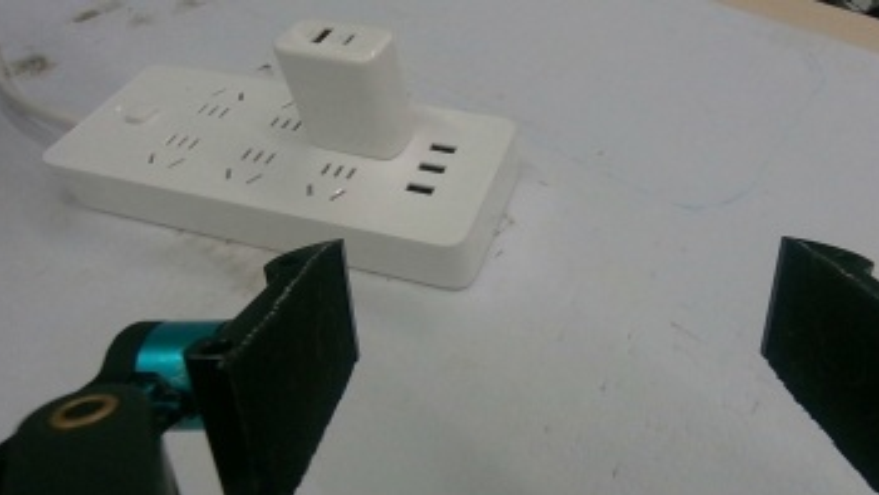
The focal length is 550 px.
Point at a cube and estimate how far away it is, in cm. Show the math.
Pixel: (342, 86)
Edge pixels: (297, 103), (400, 77)
Apparent size = √((400 - 297)² + (103 - 77)²) = 106 px
True size ≈ 4.7 cm
Distance = focal length × true size / apparent size = 550 × 4.7 / 106 = 24.4 cm
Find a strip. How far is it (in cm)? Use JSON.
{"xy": [237, 162], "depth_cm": 25.1}
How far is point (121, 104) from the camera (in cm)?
27.9
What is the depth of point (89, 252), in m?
0.260
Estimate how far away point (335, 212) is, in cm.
23.1
